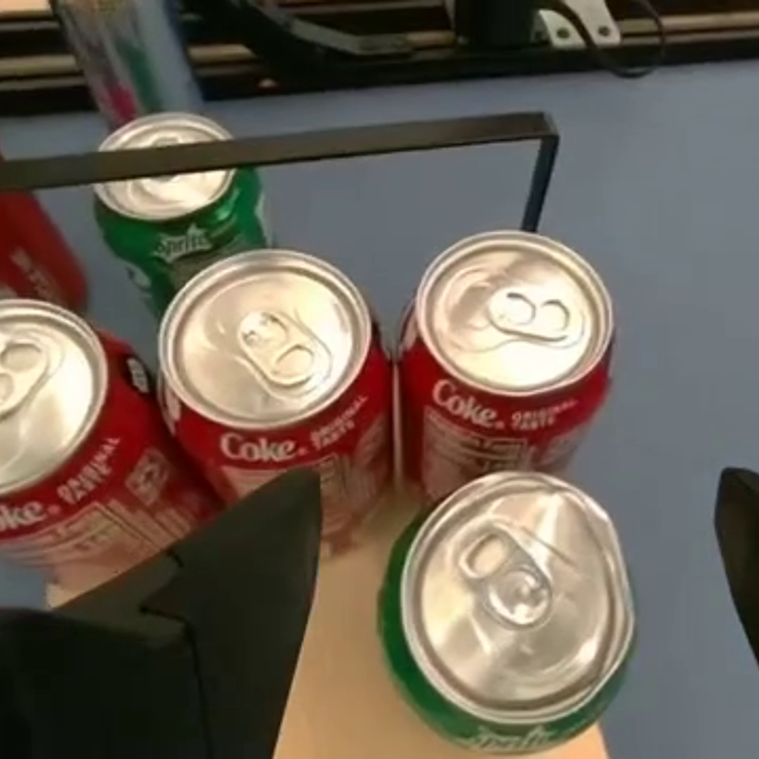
* **side shift to align with the green aluminium soda can near (504, 614):** 0.2 centimetres left
* **the green aluminium soda can near (504, 614) range from camera:** 14.9 centimetres
* **the green aluminium soda can near (504, 614) above/below tool axis (wrist cam):** 4.4 centimetres down
